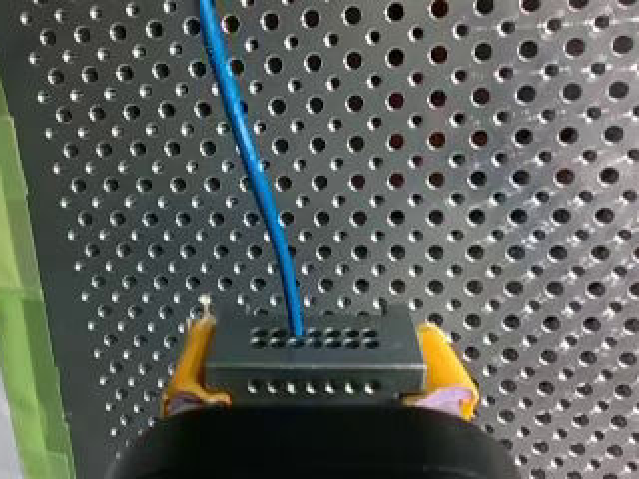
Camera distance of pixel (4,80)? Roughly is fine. Approx. 33 centimeters
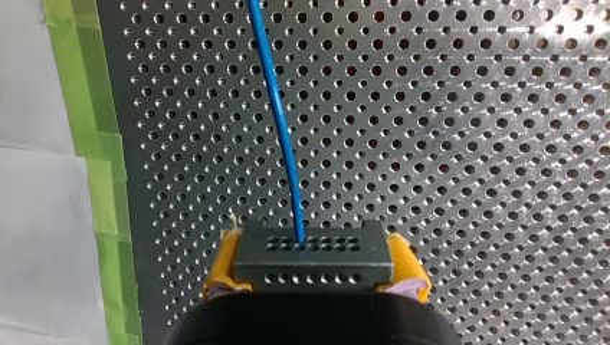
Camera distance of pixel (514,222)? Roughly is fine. Approx. 38 centimeters
